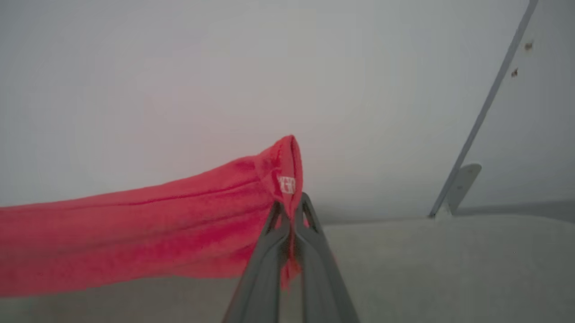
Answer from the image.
A string stretched from the spot at x=309, y=105 to the spot at x=491, y=237 would measure 26.9 cm.
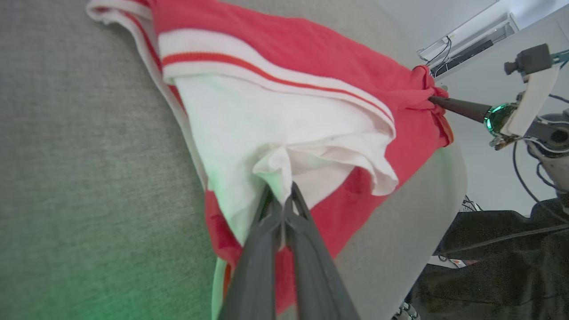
A string stretched from the garment near x=311, y=58 to the spot at x=40, y=280 would measure 18.2 cm.
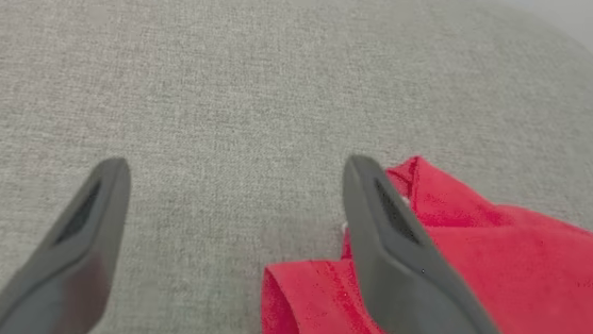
A string stretched from the spot at x=164, y=289 to the spot at x=280, y=231 would measure 4.5 cm.
